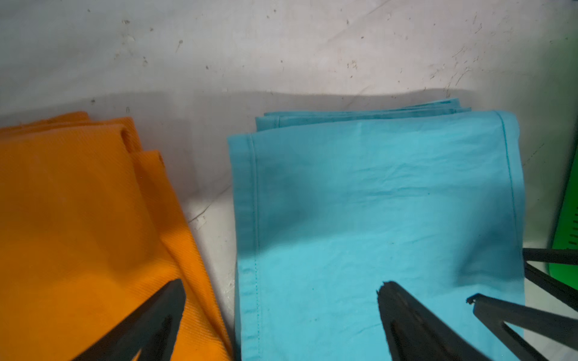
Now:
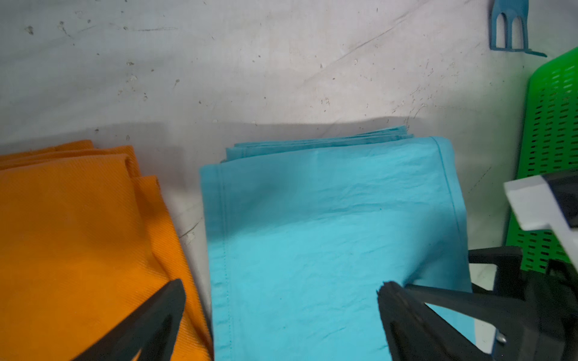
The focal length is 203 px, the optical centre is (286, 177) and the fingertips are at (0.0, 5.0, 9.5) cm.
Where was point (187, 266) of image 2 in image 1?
[198, 252]
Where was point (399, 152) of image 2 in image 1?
[454, 128]
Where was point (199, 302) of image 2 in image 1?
[212, 292]
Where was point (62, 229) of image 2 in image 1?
[57, 211]
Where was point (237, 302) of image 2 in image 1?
[266, 290]
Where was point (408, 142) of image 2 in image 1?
[466, 116]
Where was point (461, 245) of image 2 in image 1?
[516, 238]
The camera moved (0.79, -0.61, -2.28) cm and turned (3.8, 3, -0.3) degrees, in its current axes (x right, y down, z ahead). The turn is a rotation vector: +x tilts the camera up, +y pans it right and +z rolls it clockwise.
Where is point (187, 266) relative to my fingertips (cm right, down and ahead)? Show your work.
Same point in image 1: (198, 252)
Lens distortion: small
Corrected for the turn = (198, 252) rotated by (-3.8, -3, 0.3) degrees = (182, 269)
Disparity in x = 182 - 187 = -5 px, too small to triangulate
Estimated depth ~ 15.7 cm
Right of the camera ~ -7.7 cm
Down from the camera ~ 6.4 cm
Offset = (right, down, depth) - fingertips = (-7.7, 6.4, 15.7) - (0.0, 5.0, 9.5) = (-7.7, 1.4, 6.2) cm
Between the fingers? no
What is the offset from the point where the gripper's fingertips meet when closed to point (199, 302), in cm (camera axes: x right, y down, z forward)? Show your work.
Same point in image 1: (212, 292)
Lens distortion: small
Corrected for the turn = (212, 292) rotated by (-3.8, -3, 0.3) degrees = (196, 313)
Disparity in y = 313 - 302 = 11 px
Pixels from centre = 313 - 177 = 136 px
Depth = (focal length * move down - pixels from centre * move ahead) / disparity = (203 * (-0.61) - 136 * (-2.28)) / 11 = (-123.83 - (-310.08)) / 11 = 186.25 / 11 = 16.9 cm
Right of the camera ~ -7.3 cm
Down from the camera ~ 9.8 cm
Offset = (right, down, depth) - fingertips = (-7.3, 9.8, 16.9) - (0.0, 5.0, 9.5) = (-7.3, 4.8, 7.4) cm
Between the fingers? no
